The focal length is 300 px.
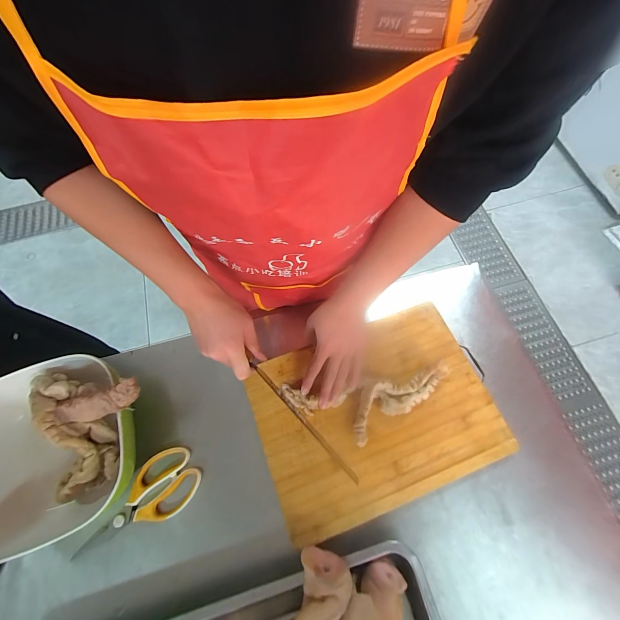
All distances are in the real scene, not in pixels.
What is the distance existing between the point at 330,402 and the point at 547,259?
1657 millimetres

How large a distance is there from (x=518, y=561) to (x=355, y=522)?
0.787 feet

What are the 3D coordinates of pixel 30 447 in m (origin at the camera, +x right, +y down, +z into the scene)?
(-0.469, 0.231, 0.496)

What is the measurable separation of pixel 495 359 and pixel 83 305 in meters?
1.72

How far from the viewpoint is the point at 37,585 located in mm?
430

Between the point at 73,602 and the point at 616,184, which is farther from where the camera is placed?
the point at 616,184

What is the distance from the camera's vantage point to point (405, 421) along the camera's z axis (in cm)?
48.1

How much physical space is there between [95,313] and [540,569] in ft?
5.72

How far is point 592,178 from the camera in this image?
163.0 centimetres

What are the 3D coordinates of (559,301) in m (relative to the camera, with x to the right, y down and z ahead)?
(1.206, -0.043, 1.434)

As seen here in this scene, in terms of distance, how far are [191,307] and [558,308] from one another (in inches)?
66.90

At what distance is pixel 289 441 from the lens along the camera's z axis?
18.28 inches

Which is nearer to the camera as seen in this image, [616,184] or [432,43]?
[432,43]

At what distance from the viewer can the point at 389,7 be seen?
13.7cm

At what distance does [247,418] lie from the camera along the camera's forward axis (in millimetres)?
553

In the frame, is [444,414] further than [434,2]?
Yes

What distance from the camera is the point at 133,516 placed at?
1.495 feet

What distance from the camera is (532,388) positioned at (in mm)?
517

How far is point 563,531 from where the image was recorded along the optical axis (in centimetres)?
43.9

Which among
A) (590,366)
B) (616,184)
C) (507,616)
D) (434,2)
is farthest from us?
(616,184)

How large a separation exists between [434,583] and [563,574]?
0.598 feet

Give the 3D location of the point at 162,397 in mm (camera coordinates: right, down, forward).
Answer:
(-267, 158, 535)

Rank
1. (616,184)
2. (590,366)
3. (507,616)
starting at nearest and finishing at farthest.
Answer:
(507,616)
(590,366)
(616,184)
